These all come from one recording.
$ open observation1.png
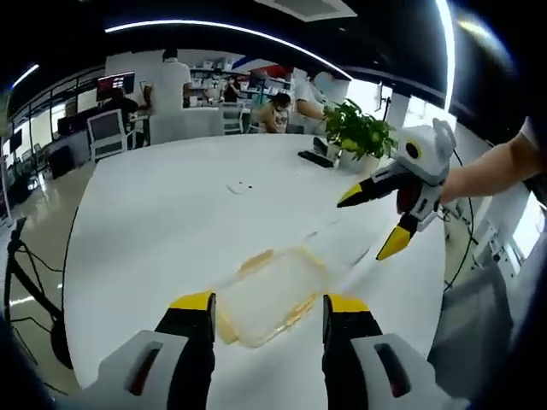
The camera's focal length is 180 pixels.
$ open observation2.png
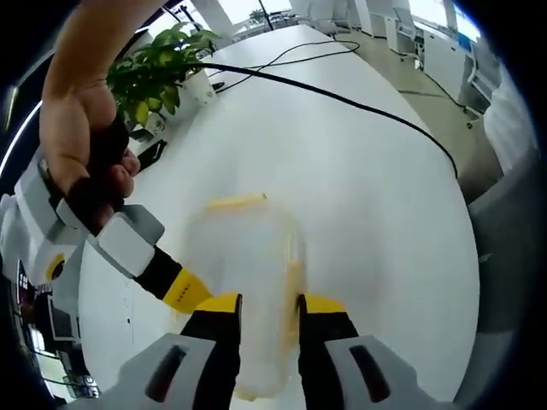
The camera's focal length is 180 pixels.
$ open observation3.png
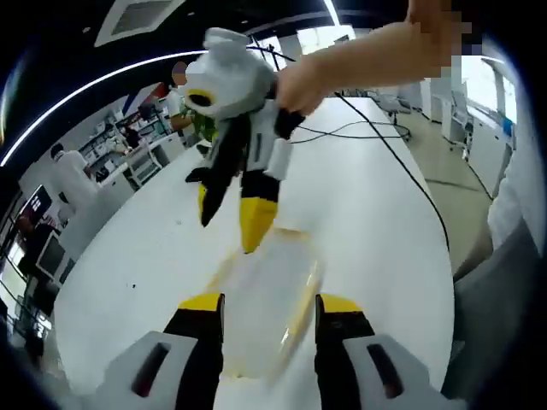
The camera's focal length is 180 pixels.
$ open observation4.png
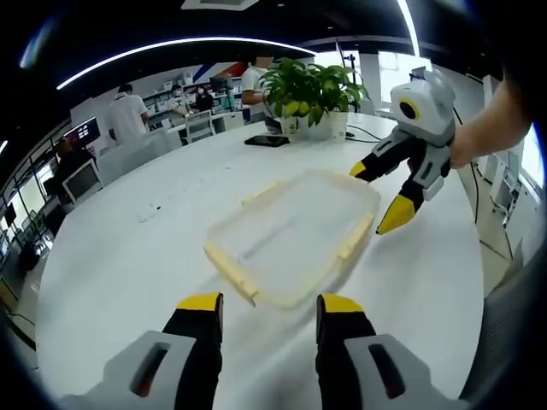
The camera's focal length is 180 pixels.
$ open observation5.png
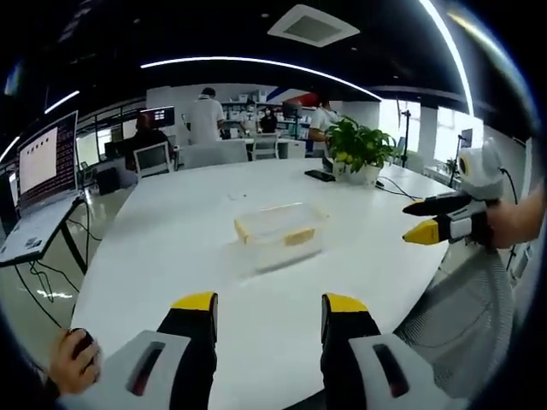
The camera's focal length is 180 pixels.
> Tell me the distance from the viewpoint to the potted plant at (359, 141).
712 millimeters
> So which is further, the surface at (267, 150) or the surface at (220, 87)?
The surface at (220, 87)
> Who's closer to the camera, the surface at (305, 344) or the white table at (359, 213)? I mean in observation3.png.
The surface at (305, 344)
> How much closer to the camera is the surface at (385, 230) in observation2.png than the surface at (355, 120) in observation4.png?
864 millimeters
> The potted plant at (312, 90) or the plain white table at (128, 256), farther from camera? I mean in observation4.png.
The potted plant
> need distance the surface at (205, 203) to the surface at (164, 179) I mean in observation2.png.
170 millimeters
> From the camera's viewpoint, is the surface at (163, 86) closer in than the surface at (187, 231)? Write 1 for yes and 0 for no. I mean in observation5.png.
0
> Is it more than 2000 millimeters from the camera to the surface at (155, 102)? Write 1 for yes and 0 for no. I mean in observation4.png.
1
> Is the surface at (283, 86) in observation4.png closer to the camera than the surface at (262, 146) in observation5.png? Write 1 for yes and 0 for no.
1
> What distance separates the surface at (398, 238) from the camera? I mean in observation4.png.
205 millimeters
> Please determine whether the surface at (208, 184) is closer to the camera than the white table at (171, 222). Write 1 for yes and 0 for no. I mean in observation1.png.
0
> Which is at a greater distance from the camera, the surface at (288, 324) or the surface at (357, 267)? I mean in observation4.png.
The surface at (357, 267)
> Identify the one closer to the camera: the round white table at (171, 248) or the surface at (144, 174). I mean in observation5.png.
The round white table at (171, 248)
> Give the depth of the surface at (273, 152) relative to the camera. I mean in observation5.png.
3356 millimeters
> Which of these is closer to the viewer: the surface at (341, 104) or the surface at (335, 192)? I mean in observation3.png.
The surface at (335, 192)
